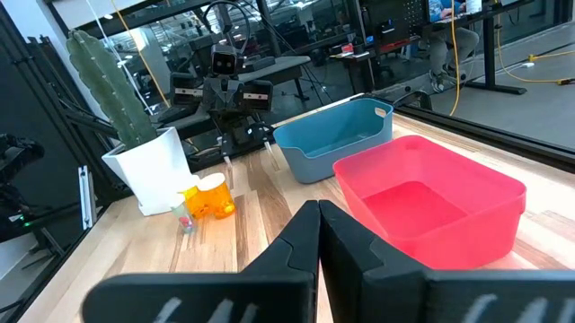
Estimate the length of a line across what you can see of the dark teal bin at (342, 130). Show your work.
Real span ≈ 18.6 cm
Opposite edges: (286, 158), (391, 118)
Apparent span = √((391 − 286)² + (158 − 118)²) = 112 px
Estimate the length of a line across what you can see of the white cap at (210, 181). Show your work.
Real span ≈ 4.6 cm
Opposite edges: (199, 188), (224, 175)
Apparent span = √((224 − 199)² + (188 − 175)²) = 28 px
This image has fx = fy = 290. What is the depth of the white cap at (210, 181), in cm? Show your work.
Distance from the camera = focal length × real span ÷ apparent span = 290 × 4.6 ÷ 28 = 47.6 cm
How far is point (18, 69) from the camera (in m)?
0.592
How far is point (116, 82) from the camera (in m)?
0.539
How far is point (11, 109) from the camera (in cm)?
62.2
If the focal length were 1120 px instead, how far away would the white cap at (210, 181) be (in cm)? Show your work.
Distance from the camera = focal length × real span ÷ apparent span = 1120 × 4.6 ÷ 28 = 184.0 cm
